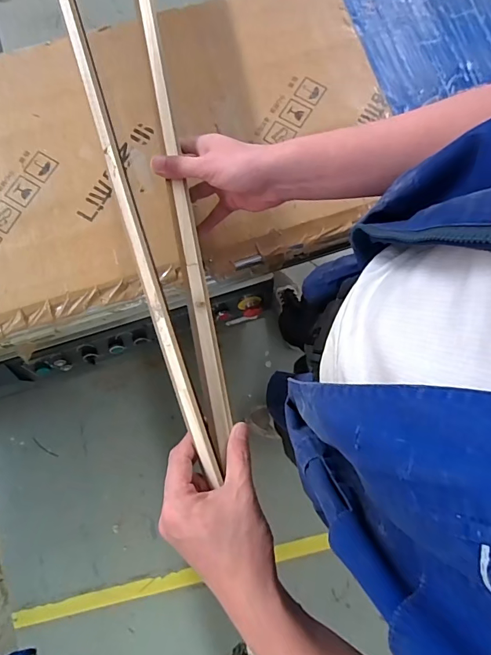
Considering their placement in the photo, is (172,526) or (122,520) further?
(122,520)

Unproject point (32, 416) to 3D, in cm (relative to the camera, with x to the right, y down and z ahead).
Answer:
(-71.4, 29.6, 131.3)

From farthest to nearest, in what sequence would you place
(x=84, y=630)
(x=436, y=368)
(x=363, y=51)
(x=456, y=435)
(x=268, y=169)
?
(x=84, y=630) → (x=363, y=51) → (x=268, y=169) → (x=436, y=368) → (x=456, y=435)

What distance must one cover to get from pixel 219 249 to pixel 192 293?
14.5cm

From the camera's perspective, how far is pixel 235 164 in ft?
1.239

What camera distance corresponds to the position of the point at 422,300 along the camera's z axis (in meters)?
0.272

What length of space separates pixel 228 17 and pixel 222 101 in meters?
0.131

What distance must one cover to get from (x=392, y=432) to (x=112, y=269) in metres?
0.423

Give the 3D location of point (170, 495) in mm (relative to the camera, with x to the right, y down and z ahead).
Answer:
(-63, 137, 333)

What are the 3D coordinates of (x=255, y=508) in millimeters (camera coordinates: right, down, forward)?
(7, 146, 334)

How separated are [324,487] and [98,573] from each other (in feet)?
4.402

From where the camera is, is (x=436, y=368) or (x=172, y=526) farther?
(x=172, y=526)

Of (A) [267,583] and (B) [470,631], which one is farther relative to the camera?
(A) [267,583]

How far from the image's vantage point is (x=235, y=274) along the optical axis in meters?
0.540

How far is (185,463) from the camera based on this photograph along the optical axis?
13.80 inches

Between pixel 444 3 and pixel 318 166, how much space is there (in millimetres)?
468

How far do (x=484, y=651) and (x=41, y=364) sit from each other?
30.82 inches

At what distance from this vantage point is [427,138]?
344 mm

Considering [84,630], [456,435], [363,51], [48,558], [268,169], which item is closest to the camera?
[456,435]

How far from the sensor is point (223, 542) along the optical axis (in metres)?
0.311

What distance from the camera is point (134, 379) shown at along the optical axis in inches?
55.82

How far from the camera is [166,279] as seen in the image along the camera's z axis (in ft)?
1.681

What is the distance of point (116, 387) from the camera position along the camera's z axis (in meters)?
1.397
